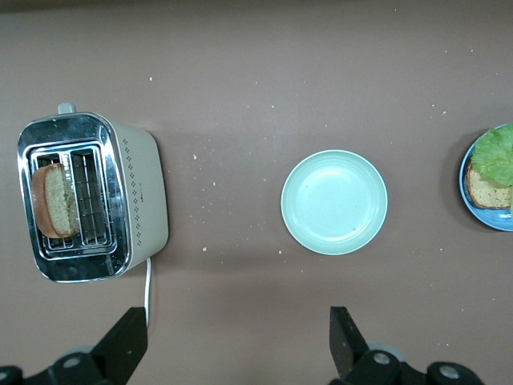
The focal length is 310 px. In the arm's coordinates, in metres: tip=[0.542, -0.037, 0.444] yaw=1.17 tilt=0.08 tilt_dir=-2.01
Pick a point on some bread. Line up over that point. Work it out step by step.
Bread: at (54, 204)
Going straight down, the gripper lands at: (271, 207)
Error right in the image ≈ -0.287 m
Error up in the image ≈ 0.034 m
Image right, in the arm's axes = (cos(yaw), sin(yaw)) = (cos(1.17), sin(1.17)) = (0.390, 0.921)
Image up, in the arm's axes = (-sin(yaw), cos(yaw)) = (-0.921, 0.390)
Move = error right * image right + error up * image up = -0.287 * (0.390, 0.921) + 0.034 * (-0.921, 0.390) = (-0.143, -0.251) m
New position = tip + move = (0.542, -0.037) + (-0.143, -0.251) = (0.399, -0.288) m
Distance to move = sqrt((-0.143)^2 + (-0.251)^2) = 0.289 m
Lined up already (within 0.02 m)? 0.289 >= 0.02, so no
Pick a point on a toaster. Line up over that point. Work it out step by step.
Toaster: at (109, 160)
Going straight down, the gripper lands at: (271, 207)
Error right in the image ≈ -0.223 m
Error up in the image ≈ 0.093 m
Image right, in the arm's axes = (cos(yaw), sin(yaw)) = (cos(1.17), sin(1.17)) = (0.390, 0.921)
Image up, in the arm's axes = (-sin(yaw), cos(yaw)) = (-0.921, 0.390)
Move = error right * image right + error up * image up = -0.223 * (0.390, 0.921) + 0.093 * (-0.921, 0.390) = (-0.173, -0.169) m
New position = tip + move = (0.542, -0.037) + (-0.173, -0.169) = (0.369, -0.206) m
Distance to move = sqrt((-0.173)^2 + (-0.169)^2) = 0.242 m
Lined up already (within 0.02 m)? 0.242 >= 0.02, so no
